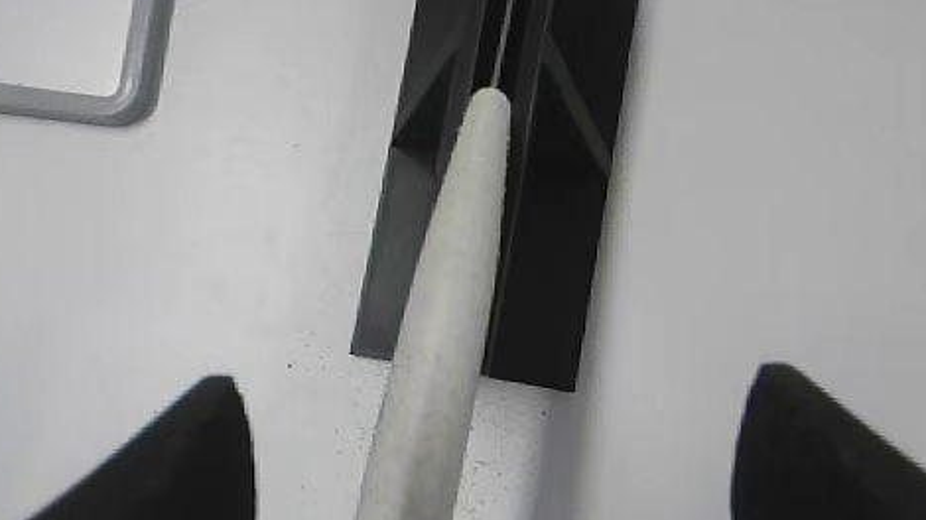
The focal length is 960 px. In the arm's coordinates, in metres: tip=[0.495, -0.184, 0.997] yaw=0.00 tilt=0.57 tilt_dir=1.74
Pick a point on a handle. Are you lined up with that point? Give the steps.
Handle: at (430, 402)
Where the gripper would land: (556, 401)
Gap right in the picture ≈ -0.020 m
Gap up in the picture ≈ 0.004 m
Picture right, in the arm's axes = (cos(yaw), sin(yaw)) = (cos(0.00), sin(0.00)) = (1.000, 0.000)
Picture up, in the arm's axes = (-sin(yaw), cos(yaw)) = (0.000, 1.000)
Move = gap right * picture right + gap up * picture up = -0.020 * (1.000, 0.000) + 0.004 * (0.000, 1.000) = (-0.020, 0.004) m
Goal = tip + move = (0.495, -0.184) + (-0.020, 0.004) = (0.475, -0.180) m
Length of the move = sqrt((-0.020)^2 + 0.004^2) = 0.02040 m
Lined up (within 0.02 m)? 0.02040 >= 0.02, so no
